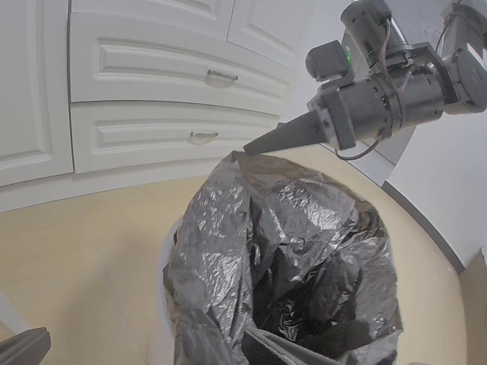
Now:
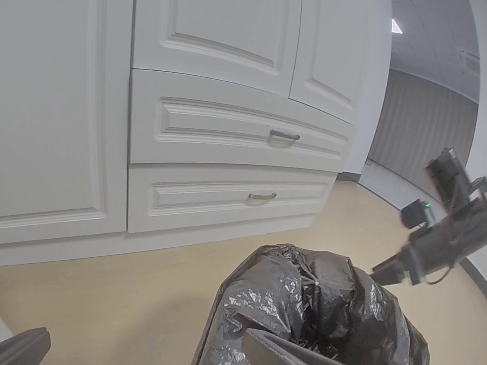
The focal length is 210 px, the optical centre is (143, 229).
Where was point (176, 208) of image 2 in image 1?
[120, 147]
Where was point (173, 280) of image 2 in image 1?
[122, 215]
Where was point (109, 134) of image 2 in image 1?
[50, 75]
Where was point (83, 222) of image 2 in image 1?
[31, 166]
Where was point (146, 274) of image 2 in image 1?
[96, 212]
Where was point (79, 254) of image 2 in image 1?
[30, 201]
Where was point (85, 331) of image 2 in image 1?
[42, 268]
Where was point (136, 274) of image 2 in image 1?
[87, 213]
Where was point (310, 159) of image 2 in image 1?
[250, 100]
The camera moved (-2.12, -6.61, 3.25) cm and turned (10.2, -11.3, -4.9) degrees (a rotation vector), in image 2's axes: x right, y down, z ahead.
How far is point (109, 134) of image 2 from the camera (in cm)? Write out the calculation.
Same point in image 1: (50, 75)
Lens distortion: too large to triangulate
Depth by eye ≈ 38.0 cm
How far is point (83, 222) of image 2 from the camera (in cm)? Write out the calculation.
Same point in image 1: (31, 166)
Lens distortion: too large to triangulate
Depth by eye ≈ 48.2 cm
